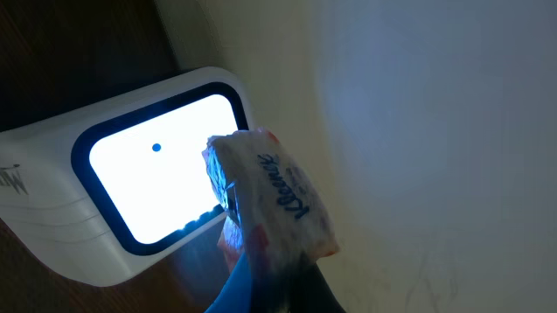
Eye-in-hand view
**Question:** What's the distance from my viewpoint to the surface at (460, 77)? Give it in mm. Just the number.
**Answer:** 143

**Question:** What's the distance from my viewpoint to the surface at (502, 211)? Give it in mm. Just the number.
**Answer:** 169

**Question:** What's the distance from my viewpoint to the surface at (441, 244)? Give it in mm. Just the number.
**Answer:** 202

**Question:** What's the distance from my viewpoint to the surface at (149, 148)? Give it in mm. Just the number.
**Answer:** 134

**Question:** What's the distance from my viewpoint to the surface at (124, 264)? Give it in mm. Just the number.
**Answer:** 141

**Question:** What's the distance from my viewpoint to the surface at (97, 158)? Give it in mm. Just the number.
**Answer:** 121

